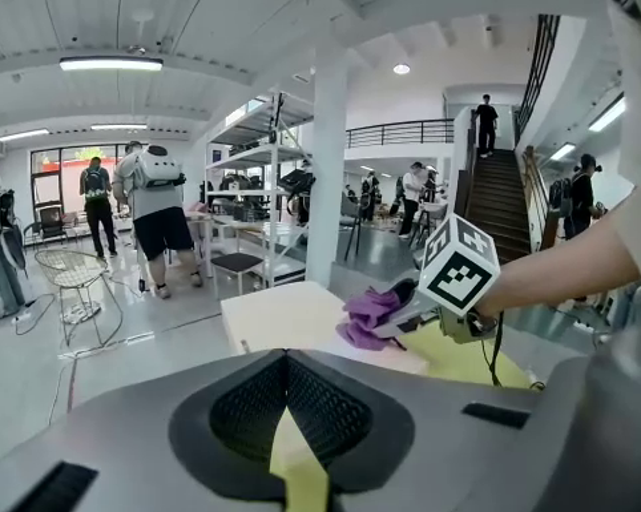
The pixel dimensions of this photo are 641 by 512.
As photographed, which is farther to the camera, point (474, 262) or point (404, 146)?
point (404, 146)

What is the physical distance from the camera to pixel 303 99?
543.7 cm

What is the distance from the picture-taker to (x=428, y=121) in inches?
230.13

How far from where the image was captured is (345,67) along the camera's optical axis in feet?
5.259

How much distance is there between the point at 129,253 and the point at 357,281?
3648 mm

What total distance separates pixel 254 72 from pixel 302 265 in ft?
9.623

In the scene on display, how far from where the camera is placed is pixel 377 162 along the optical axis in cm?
784.7

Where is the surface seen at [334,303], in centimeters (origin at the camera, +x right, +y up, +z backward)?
(3.0, -10.1, -42.0)

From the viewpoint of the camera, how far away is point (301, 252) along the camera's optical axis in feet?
8.390

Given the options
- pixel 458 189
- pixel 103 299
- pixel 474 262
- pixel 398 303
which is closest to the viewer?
pixel 474 262

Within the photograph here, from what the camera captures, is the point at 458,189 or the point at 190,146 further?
the point at 190,146

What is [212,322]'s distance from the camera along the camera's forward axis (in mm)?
1446

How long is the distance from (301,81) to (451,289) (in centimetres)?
747.6

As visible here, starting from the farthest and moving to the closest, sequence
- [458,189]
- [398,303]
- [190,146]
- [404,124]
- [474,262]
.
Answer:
[404,124] → [190,146] → [458,189] → [398,303] → [474,262]

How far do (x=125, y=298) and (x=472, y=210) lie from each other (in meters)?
5.614

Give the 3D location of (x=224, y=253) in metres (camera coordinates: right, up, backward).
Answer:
(-1.407, 0.035, -2.718)

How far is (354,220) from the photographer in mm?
2381

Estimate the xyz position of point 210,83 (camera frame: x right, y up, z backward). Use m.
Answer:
(-1.699, 2.888, -2.347)

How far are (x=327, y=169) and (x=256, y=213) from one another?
1.029 metres

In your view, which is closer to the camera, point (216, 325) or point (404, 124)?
point (216, 325)

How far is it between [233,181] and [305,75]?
207.86 inches

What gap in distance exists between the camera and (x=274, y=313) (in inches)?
14.56

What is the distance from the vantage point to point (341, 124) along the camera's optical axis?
5.753ft
